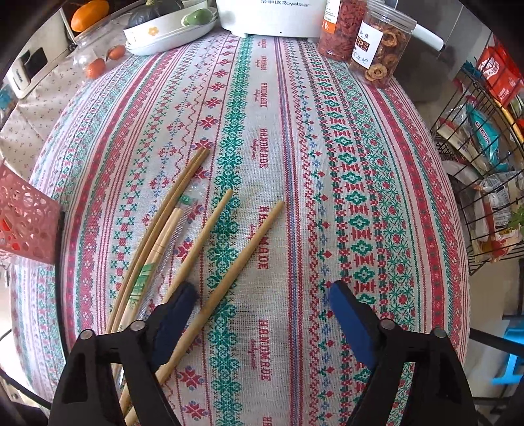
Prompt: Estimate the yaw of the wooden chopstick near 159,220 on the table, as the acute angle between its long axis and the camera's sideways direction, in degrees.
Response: 64

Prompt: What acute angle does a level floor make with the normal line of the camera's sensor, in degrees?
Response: 69

